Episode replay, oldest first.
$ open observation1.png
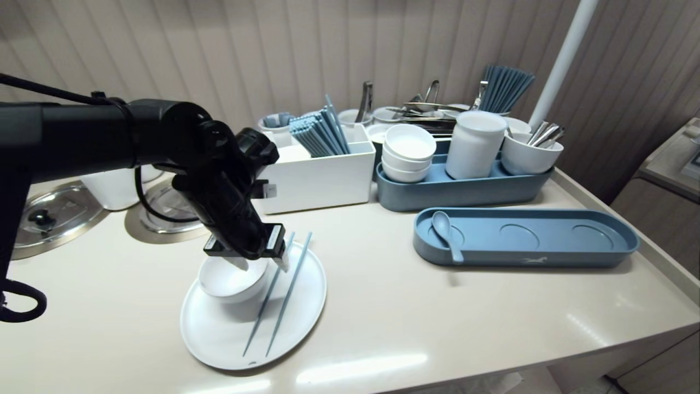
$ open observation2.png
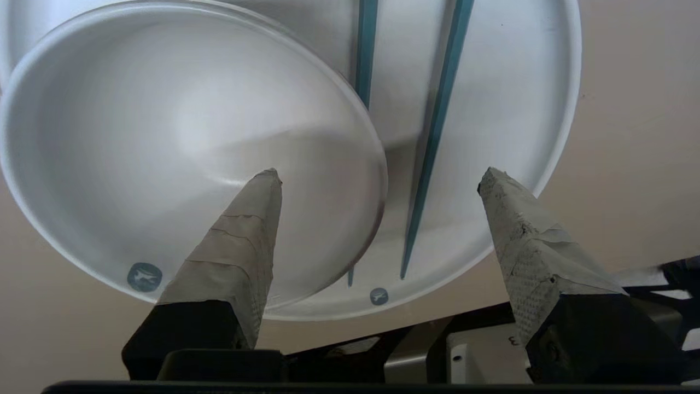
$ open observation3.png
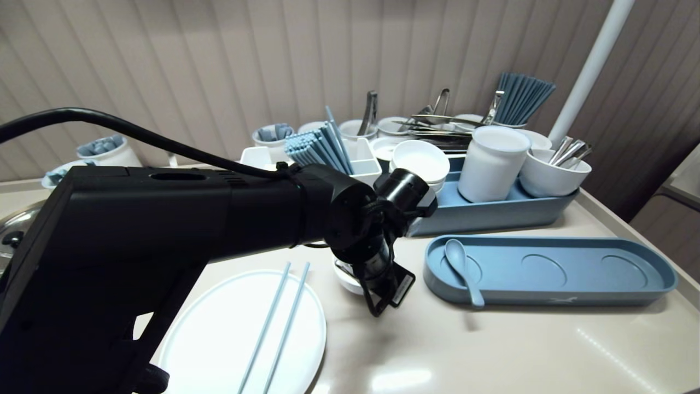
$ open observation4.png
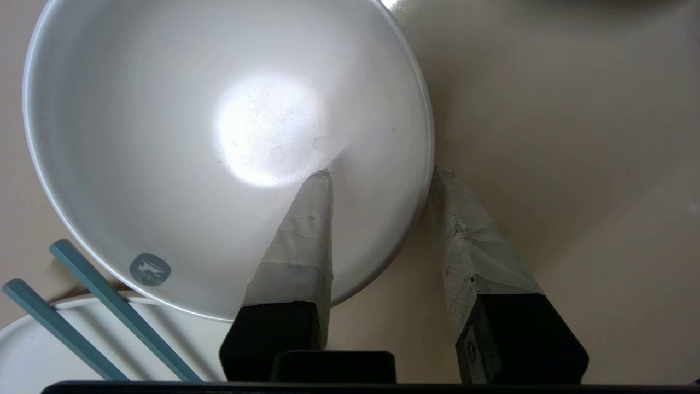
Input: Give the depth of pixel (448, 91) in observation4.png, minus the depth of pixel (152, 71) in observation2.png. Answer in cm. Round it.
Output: 3
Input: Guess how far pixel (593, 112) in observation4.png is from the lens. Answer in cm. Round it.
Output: 19
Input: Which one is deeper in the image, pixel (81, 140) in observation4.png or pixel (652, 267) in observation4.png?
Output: pixel (652, 267) in observation4.png
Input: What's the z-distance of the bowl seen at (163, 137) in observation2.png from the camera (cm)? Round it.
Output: 17
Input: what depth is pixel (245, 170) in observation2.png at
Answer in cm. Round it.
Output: 18
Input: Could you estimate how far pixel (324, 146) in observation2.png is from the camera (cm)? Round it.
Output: 17
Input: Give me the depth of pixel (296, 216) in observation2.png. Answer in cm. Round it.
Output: 19
